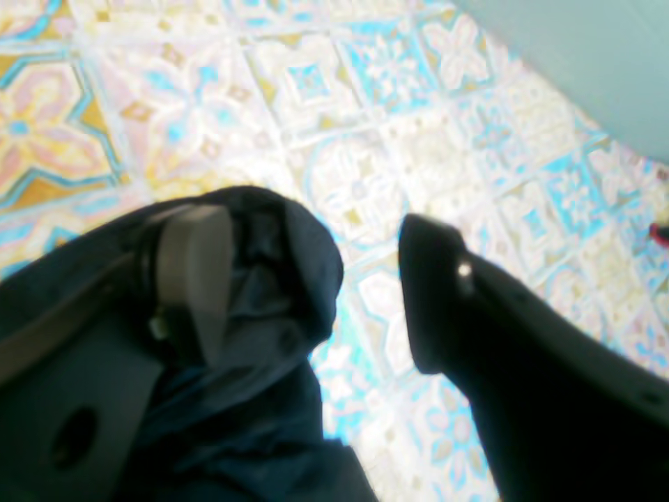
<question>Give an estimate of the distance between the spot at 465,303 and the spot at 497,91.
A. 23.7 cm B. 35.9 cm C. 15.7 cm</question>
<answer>B.</answer>
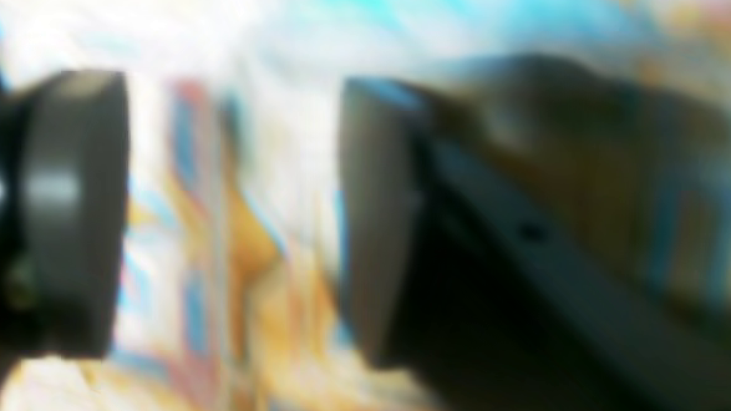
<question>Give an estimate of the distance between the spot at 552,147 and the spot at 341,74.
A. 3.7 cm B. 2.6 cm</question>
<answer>A.</answer>
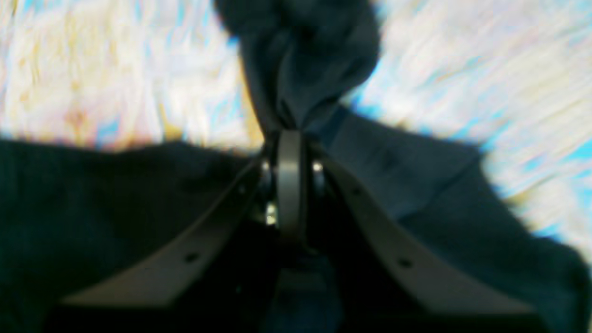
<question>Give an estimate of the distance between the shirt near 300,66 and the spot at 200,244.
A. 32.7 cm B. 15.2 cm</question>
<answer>B.</answer>
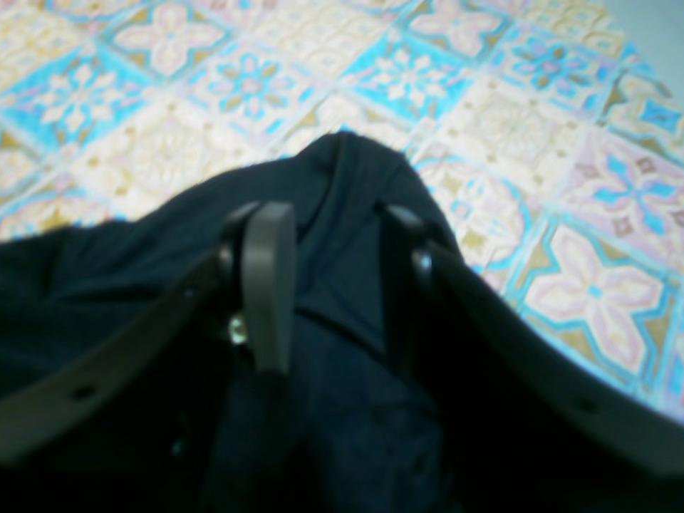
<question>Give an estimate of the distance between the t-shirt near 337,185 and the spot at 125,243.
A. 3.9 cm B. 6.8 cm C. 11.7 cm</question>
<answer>C.</answer>
